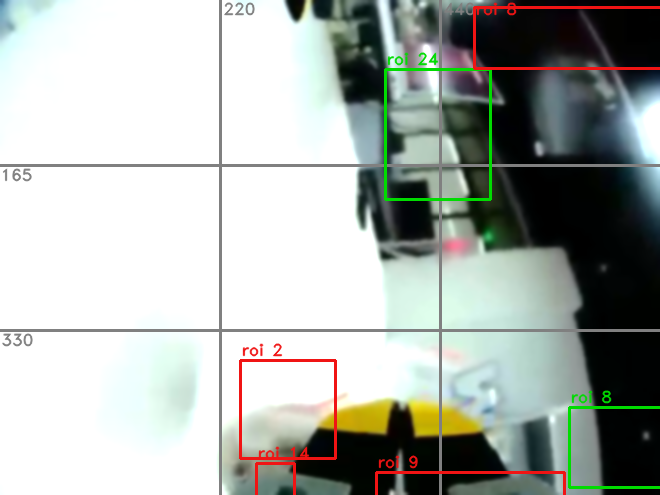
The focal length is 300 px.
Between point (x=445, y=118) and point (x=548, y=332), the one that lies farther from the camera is point (x=445, y=118).
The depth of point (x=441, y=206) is four thousand eighty-two millimetres.
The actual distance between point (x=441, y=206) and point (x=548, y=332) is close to two thousand three hundred thirty-three millimetres.
